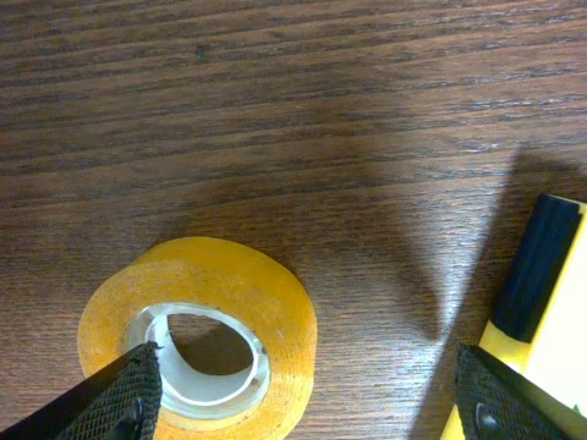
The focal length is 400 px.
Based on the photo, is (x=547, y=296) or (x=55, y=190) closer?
(x=547, y=296)

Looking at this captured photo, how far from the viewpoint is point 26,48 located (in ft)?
0.318

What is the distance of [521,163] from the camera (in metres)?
0.091

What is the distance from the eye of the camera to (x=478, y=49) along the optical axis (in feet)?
0.284

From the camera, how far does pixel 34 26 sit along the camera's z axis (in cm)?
9.6

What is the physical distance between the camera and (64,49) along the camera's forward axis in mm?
96

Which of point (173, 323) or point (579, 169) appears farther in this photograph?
point (173, 323)

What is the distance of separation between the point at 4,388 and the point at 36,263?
45 mm

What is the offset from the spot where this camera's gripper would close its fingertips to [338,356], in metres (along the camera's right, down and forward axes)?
(0.008, 0.003, 0.014)

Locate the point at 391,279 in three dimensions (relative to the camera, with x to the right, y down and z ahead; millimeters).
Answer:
(26, 15, 102)

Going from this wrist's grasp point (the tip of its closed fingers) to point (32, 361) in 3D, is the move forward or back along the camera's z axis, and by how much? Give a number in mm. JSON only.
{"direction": "forward", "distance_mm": 26}

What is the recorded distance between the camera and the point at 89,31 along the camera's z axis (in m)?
0.094

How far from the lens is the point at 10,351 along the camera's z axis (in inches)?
4.74

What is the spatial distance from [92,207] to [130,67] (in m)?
0.037

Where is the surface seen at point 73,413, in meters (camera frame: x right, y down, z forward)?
(-0.034, 0.030, 0.063)

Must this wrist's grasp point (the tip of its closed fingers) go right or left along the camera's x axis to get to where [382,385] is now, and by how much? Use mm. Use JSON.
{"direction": "right", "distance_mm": 21}

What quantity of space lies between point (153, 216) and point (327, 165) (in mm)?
47

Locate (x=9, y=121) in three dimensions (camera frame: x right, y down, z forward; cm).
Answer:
(-7.1, -2.5, 10.2)

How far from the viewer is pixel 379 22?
87 mm

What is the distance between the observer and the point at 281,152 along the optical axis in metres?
0.097

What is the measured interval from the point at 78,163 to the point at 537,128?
0.112 meters

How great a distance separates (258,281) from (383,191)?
0.037m

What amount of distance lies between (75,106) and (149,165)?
2.3 centimetres

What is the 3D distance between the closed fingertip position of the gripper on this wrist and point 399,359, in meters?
0.028

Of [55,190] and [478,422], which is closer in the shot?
[478,422]
